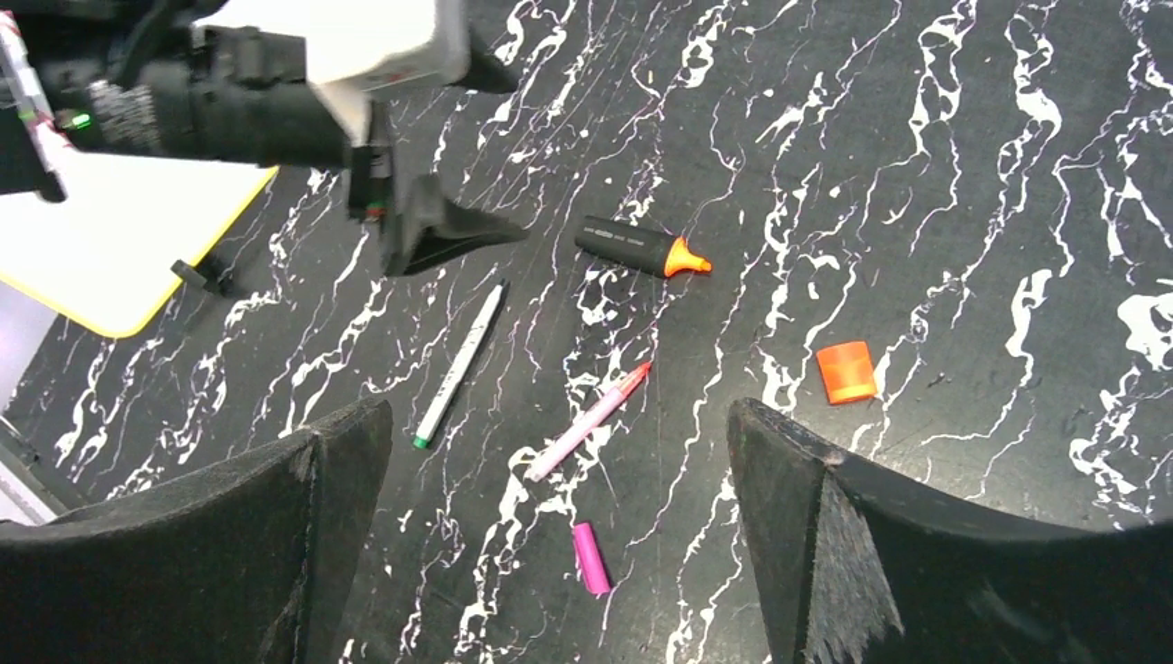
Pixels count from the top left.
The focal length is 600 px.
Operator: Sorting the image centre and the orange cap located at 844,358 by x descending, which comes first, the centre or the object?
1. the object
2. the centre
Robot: 1.
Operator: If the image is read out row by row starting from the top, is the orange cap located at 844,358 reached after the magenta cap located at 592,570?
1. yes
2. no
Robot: 2.
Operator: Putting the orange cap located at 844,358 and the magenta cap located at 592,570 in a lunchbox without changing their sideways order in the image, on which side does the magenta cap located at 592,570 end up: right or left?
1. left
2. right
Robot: 1.
